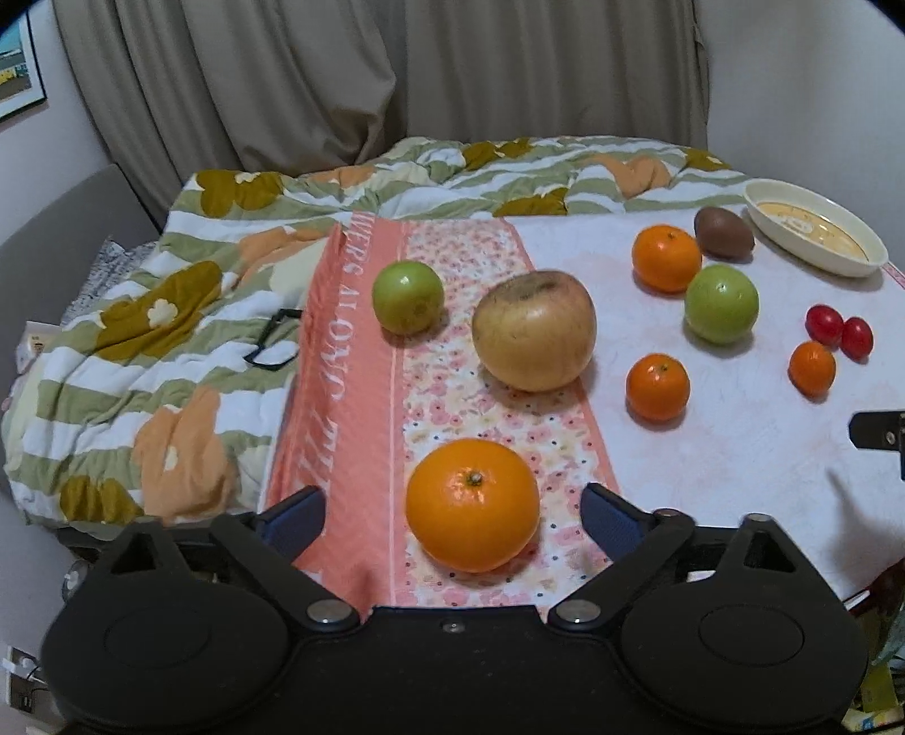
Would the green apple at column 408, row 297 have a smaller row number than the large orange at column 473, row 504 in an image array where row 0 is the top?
Yes.

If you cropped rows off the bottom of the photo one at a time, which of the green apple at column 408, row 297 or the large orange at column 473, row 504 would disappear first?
The large orange.

